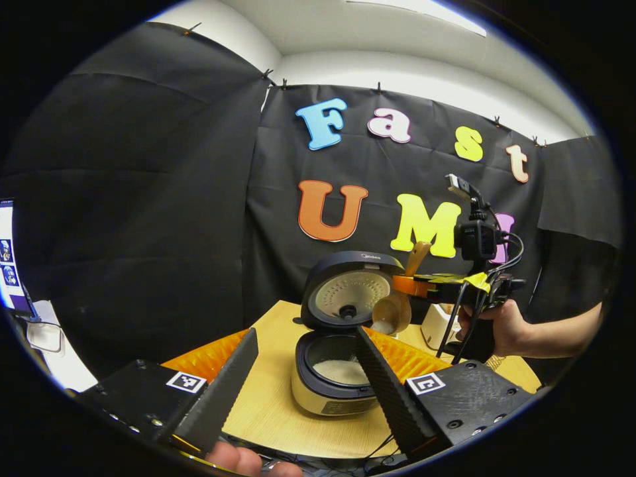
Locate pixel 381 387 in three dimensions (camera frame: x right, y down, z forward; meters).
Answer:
(0.034, 0.088, 0.081)

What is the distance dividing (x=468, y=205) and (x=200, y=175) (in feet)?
4.00

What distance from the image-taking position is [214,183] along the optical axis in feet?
2.50

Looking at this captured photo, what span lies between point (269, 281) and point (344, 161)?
74.3 cm

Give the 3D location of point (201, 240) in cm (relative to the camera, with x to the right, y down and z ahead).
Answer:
(-46.8, 0.9, 76.2)

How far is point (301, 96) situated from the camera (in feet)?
2.92

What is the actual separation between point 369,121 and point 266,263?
942 mm

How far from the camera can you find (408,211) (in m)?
0.90

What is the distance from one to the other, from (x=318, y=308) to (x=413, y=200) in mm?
736

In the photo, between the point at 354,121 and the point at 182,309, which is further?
the point at 354,121

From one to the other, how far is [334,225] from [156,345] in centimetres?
100.8

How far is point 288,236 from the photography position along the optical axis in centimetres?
95.9

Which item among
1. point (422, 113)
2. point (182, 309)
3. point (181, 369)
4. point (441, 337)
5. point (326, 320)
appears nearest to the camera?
point (181, 369)

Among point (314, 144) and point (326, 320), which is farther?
point (314, 144)

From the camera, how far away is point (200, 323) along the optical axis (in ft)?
2.58

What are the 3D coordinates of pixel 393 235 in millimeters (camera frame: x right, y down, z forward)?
(344, -16, 915)

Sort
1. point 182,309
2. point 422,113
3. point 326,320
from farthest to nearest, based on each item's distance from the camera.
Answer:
point 422,113
point 182,309
point 326,320

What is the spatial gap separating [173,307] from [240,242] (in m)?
0.46

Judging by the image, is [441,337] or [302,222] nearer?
[441,337]

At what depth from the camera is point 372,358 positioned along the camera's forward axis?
0.341ft

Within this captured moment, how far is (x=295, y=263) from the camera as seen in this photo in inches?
37.99

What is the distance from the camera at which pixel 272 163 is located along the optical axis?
3.034 feet

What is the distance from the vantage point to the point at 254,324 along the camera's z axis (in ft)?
2.17
